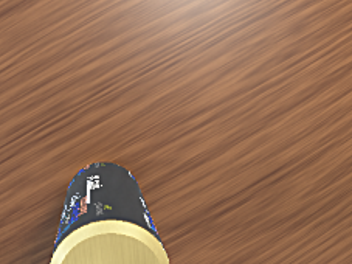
Query: In this picture, how far from the camera is the surface at (238, 232)?
Result: approximately 12.8 in
Query: Of the two, the surface at (30, 100) and the can seen at (106, 249), which is closest to the camera?
Result: the can seen at (106, 249)
Query: camera to the surface at (307, 223) distance pls
Result: approximately 13.2 in
Query: Ranking the surface at (321, 216) and the surface at (106, 174) by distance from the camera, which comes out farther?
Result: the surface at (321, 216)
Query: Kindly provide the distance between the can seen at (106, 249) and the surface at (106, 174).
Result: approximately 3.5 in
